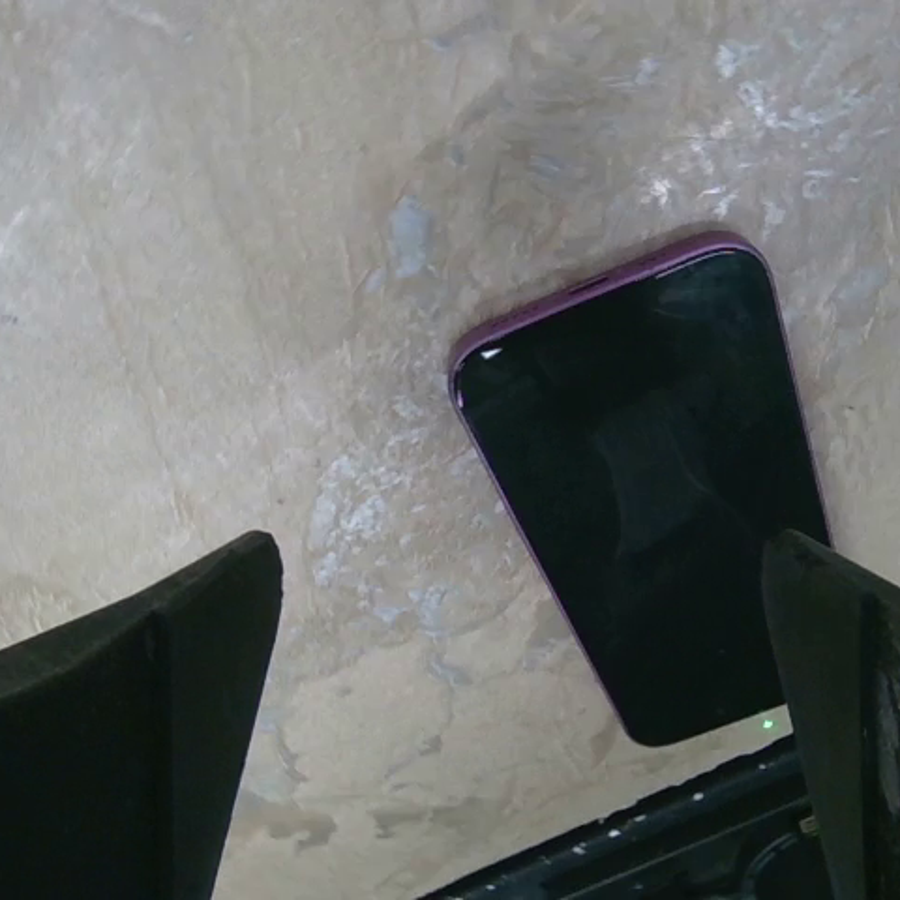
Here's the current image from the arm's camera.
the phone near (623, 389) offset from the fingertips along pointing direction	4.1 centimeters
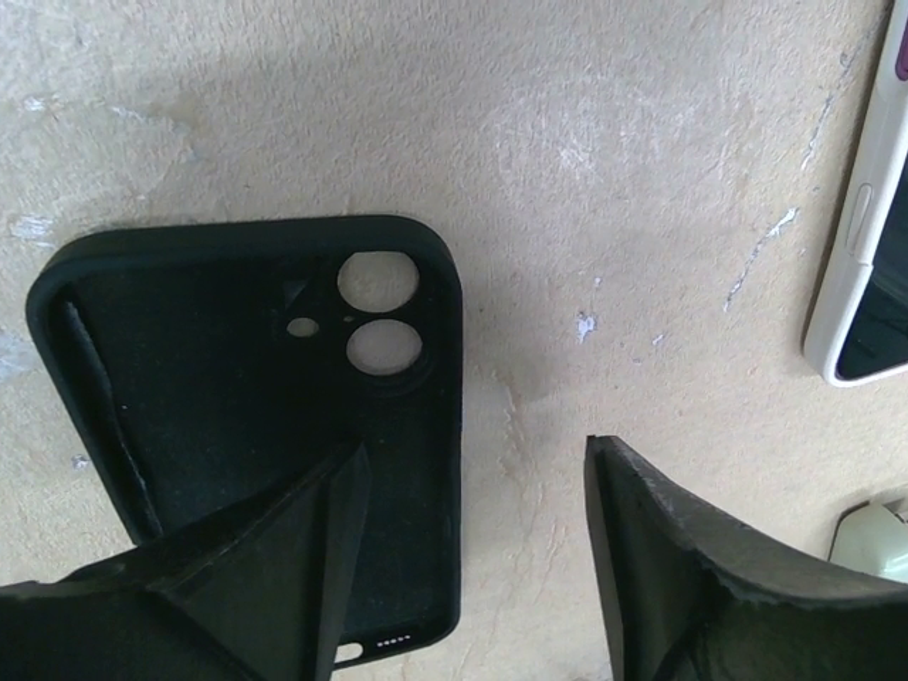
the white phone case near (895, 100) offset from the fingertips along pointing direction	3.8 centimeters
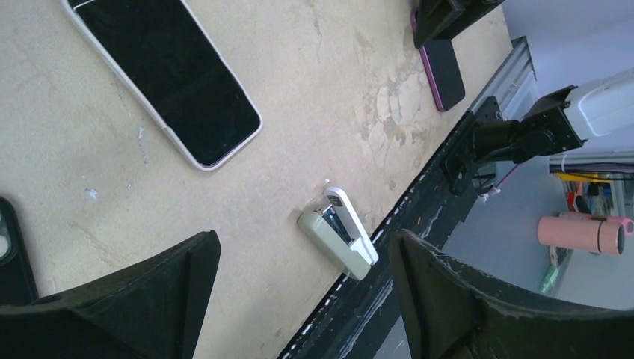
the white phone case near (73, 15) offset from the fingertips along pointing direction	13.7 centimeters
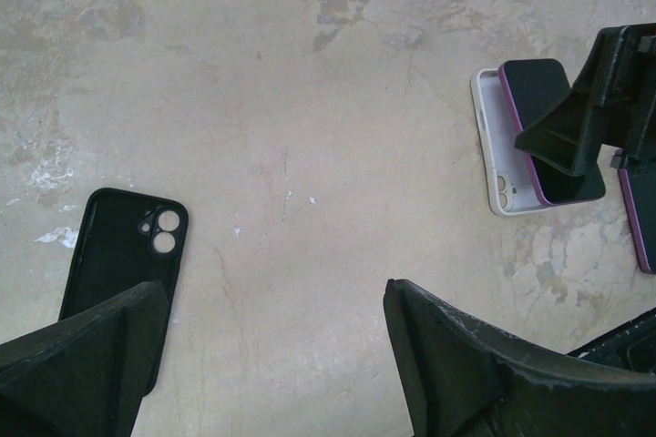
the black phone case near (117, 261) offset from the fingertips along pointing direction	9.7 centimeters
